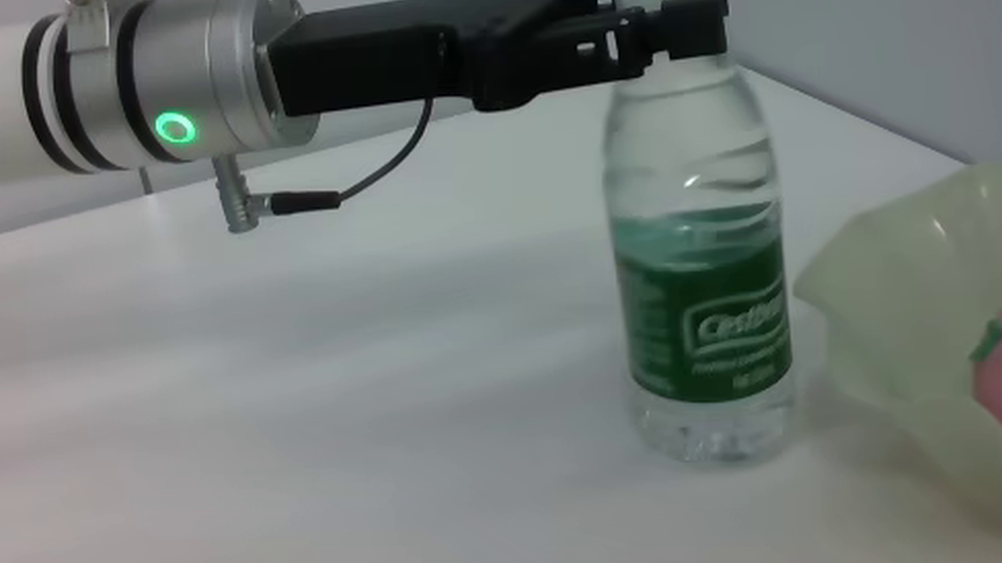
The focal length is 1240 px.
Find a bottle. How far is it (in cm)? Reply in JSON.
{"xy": [690, 183], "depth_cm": 40.6}
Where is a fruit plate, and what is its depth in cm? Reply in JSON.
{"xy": [910, 282], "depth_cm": 47.9}
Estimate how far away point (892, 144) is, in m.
0.698
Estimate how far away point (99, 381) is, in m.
0.565
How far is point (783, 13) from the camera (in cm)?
80.0
